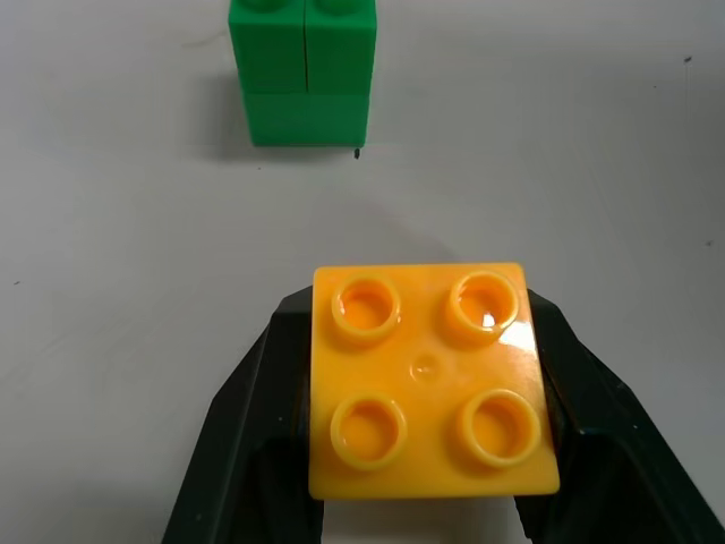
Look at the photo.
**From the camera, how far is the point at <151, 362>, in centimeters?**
Roughly 9.6 cm

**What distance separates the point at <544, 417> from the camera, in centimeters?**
Roughly 6.4 cm

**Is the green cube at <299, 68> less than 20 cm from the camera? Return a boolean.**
True

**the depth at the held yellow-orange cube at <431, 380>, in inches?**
Roughly 2.6 in

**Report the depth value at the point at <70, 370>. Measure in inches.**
Roughly 3.7 in

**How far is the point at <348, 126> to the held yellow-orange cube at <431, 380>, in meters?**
Roughly 0.077 m

